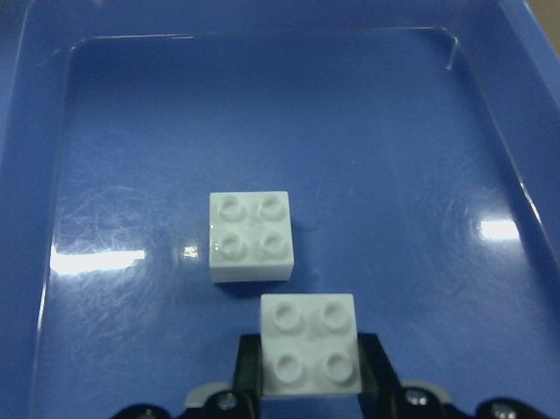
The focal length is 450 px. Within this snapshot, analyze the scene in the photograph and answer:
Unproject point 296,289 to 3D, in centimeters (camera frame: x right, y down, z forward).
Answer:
(0.7, 3.3, 18.6)

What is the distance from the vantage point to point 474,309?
18.8cm

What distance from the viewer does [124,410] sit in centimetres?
10.7

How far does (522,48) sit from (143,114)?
0.19 metres

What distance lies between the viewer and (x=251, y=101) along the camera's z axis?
0.23 m

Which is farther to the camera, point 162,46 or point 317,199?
point 162,46

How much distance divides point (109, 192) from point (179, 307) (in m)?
0.06

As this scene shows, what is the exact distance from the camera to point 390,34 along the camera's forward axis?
0.26 meters

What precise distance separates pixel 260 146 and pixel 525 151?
0.13m

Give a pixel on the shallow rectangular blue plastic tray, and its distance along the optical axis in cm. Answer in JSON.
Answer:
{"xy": [418, 135], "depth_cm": 22.7}

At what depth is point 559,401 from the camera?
173 millimetres

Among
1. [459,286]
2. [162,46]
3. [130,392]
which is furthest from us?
[162,46]

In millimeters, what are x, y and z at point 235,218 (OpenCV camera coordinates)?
(-17, 3, 176)

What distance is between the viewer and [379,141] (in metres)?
0.22

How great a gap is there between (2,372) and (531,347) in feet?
0.65

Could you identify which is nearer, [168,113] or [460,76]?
[168,113]

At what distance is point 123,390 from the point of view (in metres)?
0.16

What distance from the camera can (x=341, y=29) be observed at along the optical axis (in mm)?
257
